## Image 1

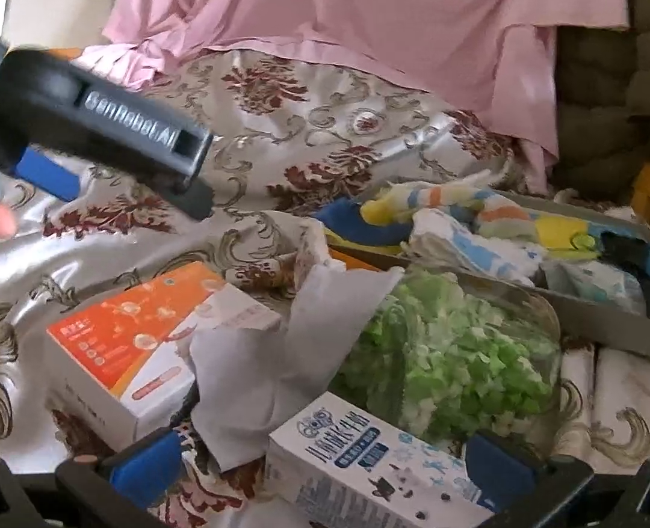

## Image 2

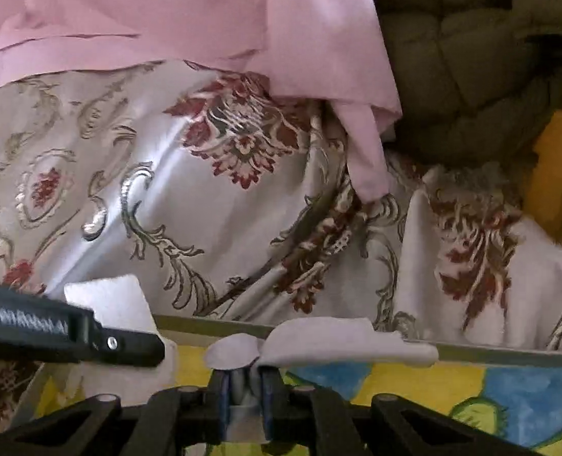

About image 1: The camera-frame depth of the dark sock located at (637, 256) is 12.1 inches.
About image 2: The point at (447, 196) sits 13.5 inches from the camera.
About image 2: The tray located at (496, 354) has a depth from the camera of 7.0 inches.
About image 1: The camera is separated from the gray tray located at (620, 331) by 11.5 inches.
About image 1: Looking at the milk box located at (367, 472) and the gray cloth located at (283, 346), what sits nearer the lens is the milk box.
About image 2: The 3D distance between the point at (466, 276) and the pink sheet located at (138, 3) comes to 24.6 inches.
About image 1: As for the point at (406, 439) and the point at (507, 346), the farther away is the point at (507, 346).
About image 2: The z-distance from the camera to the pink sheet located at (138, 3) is 21.0 inches.
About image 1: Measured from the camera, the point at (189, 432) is 8.1 inches away.
